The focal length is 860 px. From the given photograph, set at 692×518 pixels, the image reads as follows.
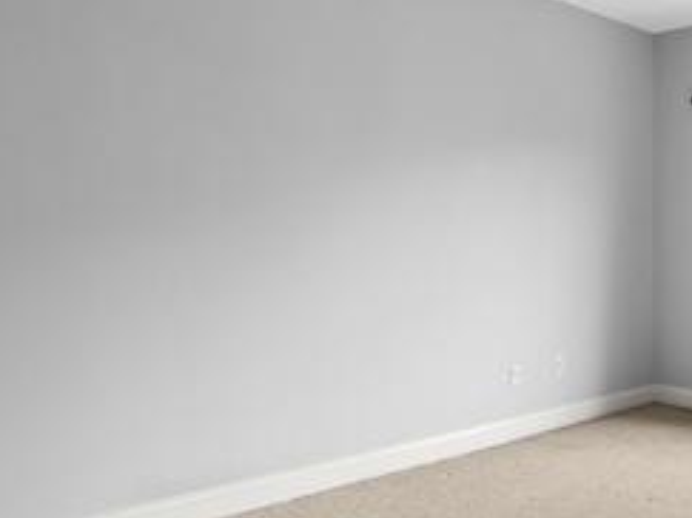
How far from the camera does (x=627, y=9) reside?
5.10 meters

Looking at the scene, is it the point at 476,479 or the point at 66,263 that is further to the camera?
the point at 476,479

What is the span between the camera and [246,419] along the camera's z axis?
389cm

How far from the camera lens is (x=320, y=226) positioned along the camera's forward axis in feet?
13.4

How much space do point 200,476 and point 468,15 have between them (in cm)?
267

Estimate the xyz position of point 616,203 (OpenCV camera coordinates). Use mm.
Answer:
(1764, -364, 5385)

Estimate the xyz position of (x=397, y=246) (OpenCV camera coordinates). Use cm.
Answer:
(28, -6, 435)

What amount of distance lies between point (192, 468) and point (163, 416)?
0.83 ft

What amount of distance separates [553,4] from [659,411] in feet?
8.82

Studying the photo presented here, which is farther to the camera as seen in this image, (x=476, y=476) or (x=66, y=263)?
(x=476, y=476)

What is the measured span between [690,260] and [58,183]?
3786 mm

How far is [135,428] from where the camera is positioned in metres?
3.62

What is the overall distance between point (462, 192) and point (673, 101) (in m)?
1.92

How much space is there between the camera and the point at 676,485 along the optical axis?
12.5 ft

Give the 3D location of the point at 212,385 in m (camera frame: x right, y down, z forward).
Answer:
(-0.51, 0.52, 3.79)

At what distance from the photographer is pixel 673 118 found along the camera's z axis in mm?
5481

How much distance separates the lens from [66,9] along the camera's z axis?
11.4 feet

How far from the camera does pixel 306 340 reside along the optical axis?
13.3 ft

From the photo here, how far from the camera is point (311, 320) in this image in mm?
4061

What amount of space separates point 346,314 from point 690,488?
1808 mm
